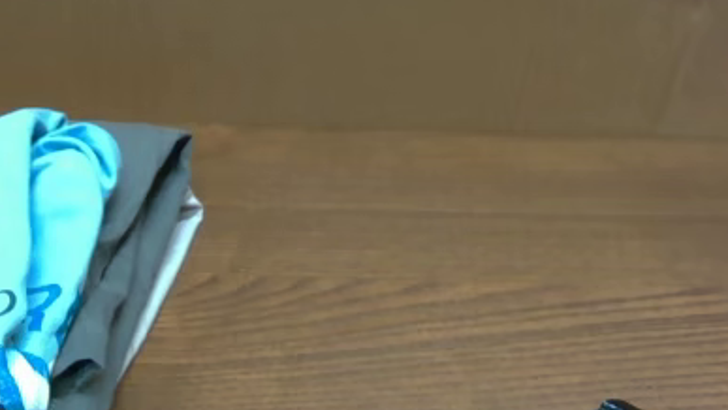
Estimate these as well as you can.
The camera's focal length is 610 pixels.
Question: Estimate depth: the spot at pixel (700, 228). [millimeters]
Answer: Estimated at 505 millimeters.

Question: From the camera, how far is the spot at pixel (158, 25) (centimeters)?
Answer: It's roughly 54.4 centimeters from the lens.

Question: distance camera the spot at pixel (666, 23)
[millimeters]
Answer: The camera is 595 millimeters from the spot at pixel (666, 23).

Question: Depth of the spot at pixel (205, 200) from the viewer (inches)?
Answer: 18.6 inches or so.

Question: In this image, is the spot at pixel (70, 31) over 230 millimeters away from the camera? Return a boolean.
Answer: true

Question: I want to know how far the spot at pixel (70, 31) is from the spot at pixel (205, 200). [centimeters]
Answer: Close to 22.3 centimeters.

